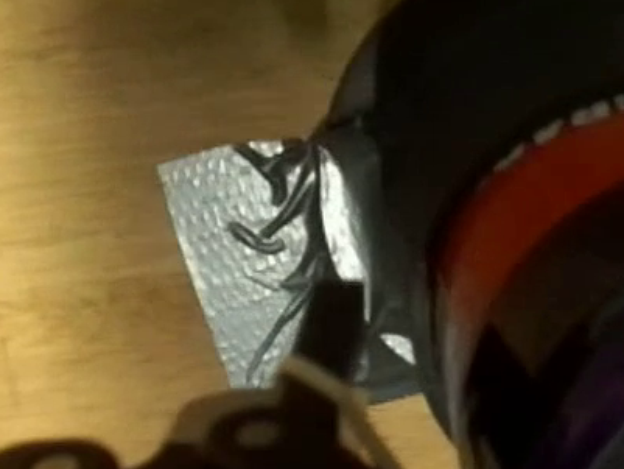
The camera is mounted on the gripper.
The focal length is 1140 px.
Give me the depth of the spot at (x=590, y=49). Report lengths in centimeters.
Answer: around 19.0 centimeters
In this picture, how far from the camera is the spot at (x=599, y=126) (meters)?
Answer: around 0.161 meters
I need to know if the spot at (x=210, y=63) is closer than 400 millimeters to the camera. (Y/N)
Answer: Y
